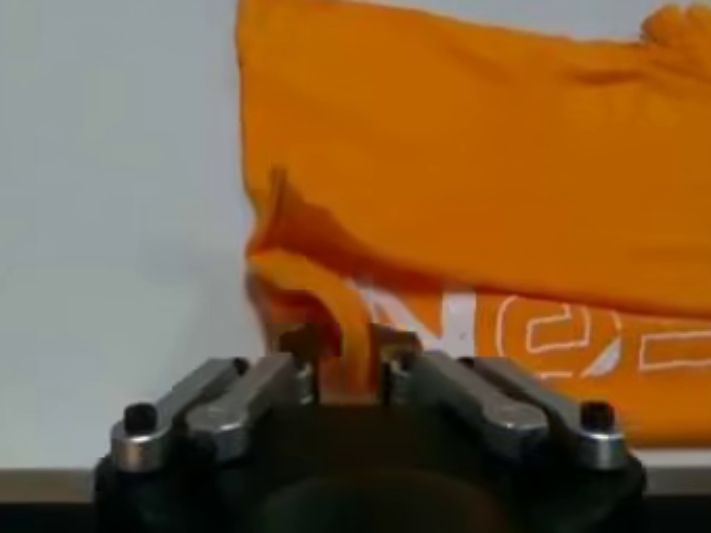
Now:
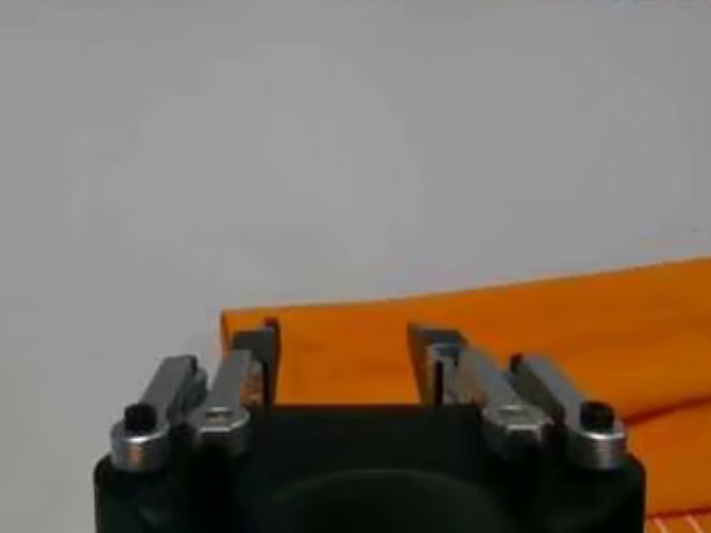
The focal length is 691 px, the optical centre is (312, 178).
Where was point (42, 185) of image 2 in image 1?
out of view
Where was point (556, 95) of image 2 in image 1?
[595, 8]
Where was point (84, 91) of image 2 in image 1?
out of view
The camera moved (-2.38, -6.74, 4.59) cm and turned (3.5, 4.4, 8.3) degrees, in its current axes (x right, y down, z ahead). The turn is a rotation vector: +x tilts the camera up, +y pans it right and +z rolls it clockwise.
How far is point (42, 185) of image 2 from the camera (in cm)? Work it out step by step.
Match in image 1: out of view, so can't triangulate
Depth by eye ~ 37.5 cm
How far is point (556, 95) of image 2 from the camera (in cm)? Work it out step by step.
Match in image 1: (595, 8)
Lens distortion: small
Without the rotation = (595, 8) rotated by (-3.5, -4.4, -8.3) degrees = (508, 22)
Parallax in y = 22 - 95 = -73 px
Pixels from centre = 22 - 178 = -156 px
Depth = (focal length * move down - pixels from centre * move ahead) / parallax = (691 * (-6.74) - (-156) * 4.59) / (-73) = (-4657.34 - (-716.04)) / (-73) = -3941.3 / (-73) = 54.0 cm
